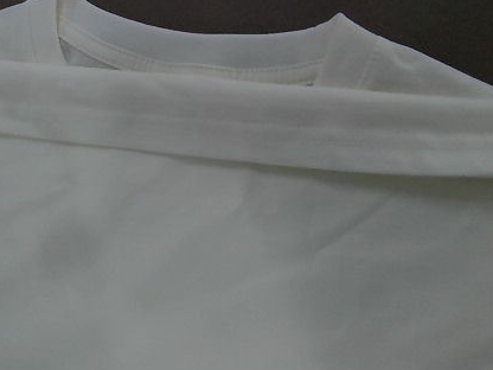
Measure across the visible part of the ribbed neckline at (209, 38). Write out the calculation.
Real span ≈ 19.2 cm
Edges: (32, 21), (370, 55)
Apparent span = √((370 − 32)² + (55 − 21)²) = 340 px
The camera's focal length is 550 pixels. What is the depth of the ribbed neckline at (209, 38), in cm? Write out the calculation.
Distance = focal length × real span / apparent span = 550 × 19.2 / 340 = 31.1 cm
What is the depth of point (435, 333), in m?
0.255
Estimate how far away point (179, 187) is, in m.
0.299
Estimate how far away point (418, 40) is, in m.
0.259
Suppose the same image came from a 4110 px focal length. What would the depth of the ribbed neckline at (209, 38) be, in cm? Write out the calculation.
Distance = focal length × real span / apparent span = 4110 × 19.2 / 340 = 232.1 cm
